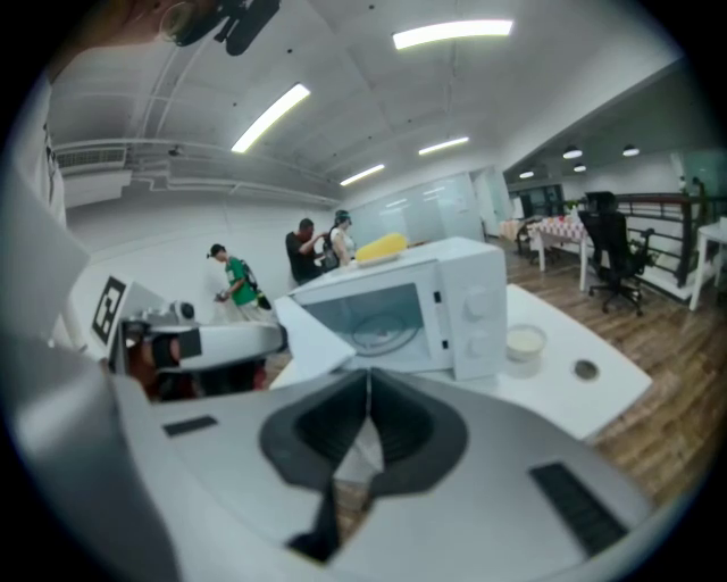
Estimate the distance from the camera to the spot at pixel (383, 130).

3.39 metres

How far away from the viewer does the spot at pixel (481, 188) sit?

4.15 metres

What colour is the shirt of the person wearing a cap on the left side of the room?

Green

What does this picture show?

A fisheye view from a gripper facing a white microwave on a white table, with a yellow item on top and people standing in the room behind.

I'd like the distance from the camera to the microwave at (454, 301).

0.25 metres

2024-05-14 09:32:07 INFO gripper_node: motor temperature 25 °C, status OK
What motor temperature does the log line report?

25 °C

